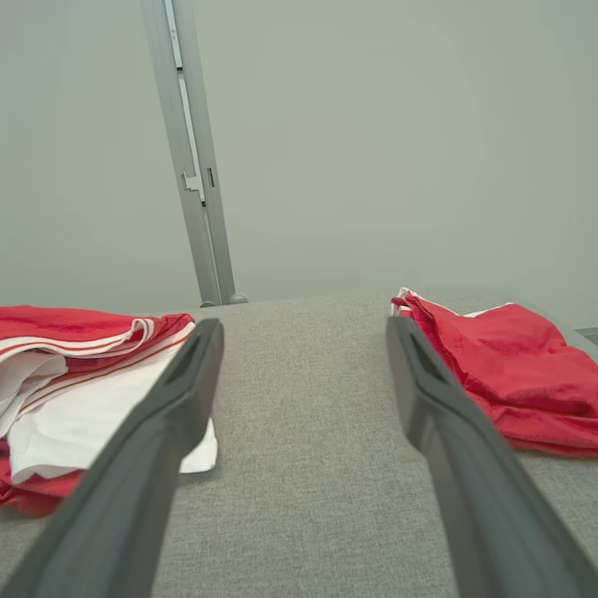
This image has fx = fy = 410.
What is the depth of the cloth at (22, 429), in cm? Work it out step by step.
Physical size ≈ 13.9 cm
Opposite edges: (18, 508), (29, 306)
Apparent size = sqrt((29 - 18)^2 + (508 - 306)^2) = 202 px
Depth = focal length * physical size / apparent size = 410 * 13.9 / 202 = 28.2 cm
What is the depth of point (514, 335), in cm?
34.6
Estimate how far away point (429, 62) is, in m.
0.70
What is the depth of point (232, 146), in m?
0.75
